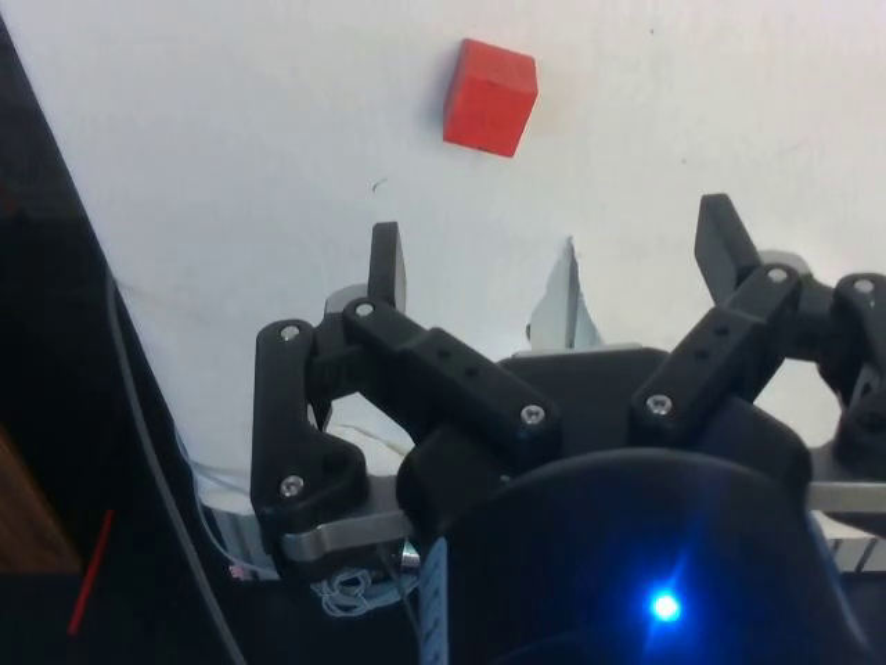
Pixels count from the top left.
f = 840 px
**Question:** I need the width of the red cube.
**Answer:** 53 mm

